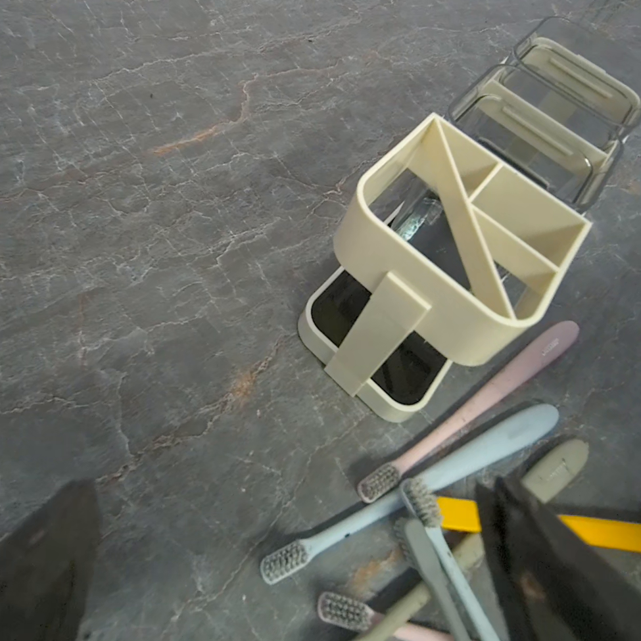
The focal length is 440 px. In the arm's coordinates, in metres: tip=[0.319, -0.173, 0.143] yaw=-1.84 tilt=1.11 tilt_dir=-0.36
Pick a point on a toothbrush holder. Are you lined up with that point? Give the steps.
Toothbrush holder: at (410, 269)
Going straight down, the gripper lands at: (229, 556)
Offset right in the picture: about 0.053 m
Offset up in the picture: about 0.079 m
Picture right, in the arm's axes = (cos(yaw), sin(yaw)) = (cos(-1.84), sin(-1.84)) = (-0.266, -0.964)
Picture up, in the arm's axes = (-sin(yaw), cos(yaw)) = (0.964, -0.266)
Move = offset right * picture right + offset up * picture up = 0.053 * (-0.266, -0.964) + 0.079 * (0.964, -0.266) = (0.062, -0.072) m
Target = tip + move = (0.319, -0.173) + (0.062, -0.072) = (0.381, -0.245) m
Distance to move = sqrt(0.062^2 + (-0.072)^2) = 0.095 m
Lined up (within 0.02 m)? 0.095 >= 0.02, so no
